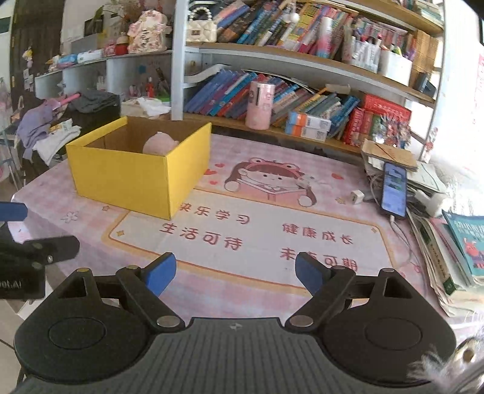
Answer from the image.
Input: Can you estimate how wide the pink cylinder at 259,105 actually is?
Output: Somewhere near 8.4 centimeters.
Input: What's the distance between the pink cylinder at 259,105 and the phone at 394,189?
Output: Roughly 48.9 centimeters in a straight line.
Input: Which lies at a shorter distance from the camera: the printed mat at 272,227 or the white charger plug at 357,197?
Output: The printed mat is closer.
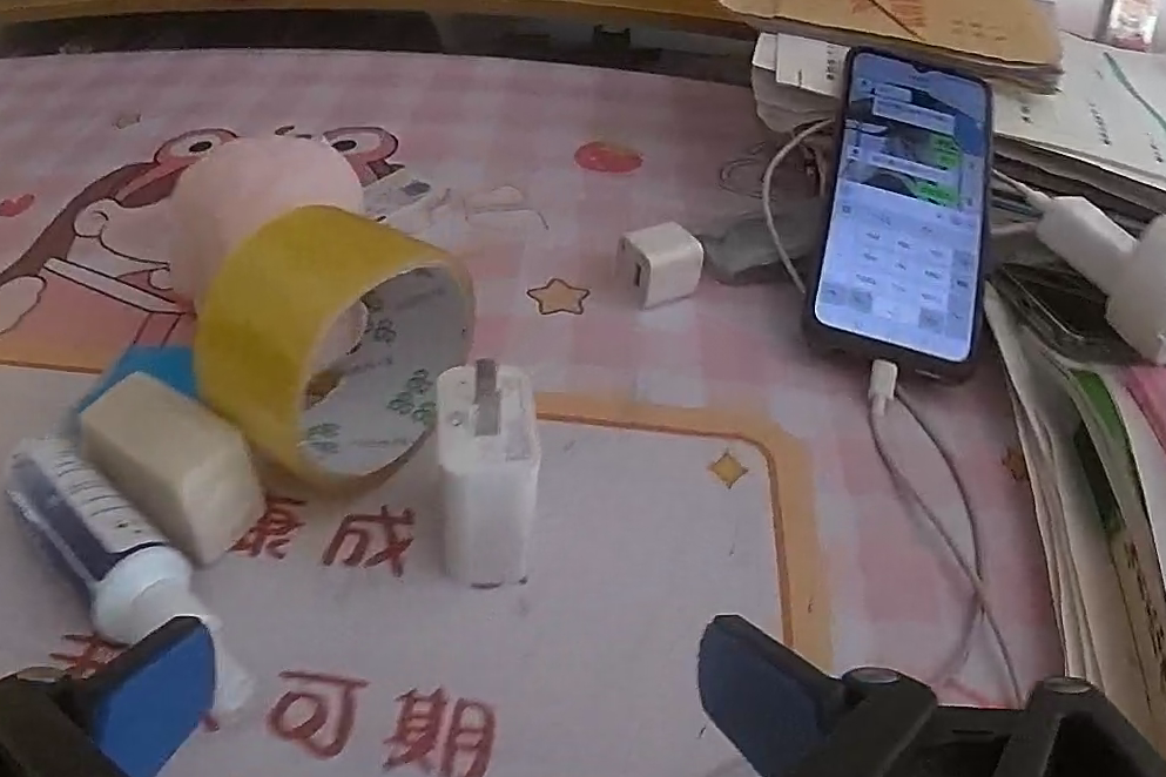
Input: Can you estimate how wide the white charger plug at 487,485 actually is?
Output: Somewhere near 2.7 centimeters.
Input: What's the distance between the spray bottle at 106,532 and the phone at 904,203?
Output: Roughly 33.5 centimeters in a straight line.
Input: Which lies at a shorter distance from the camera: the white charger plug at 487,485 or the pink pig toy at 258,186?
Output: The white charger plug is closer.
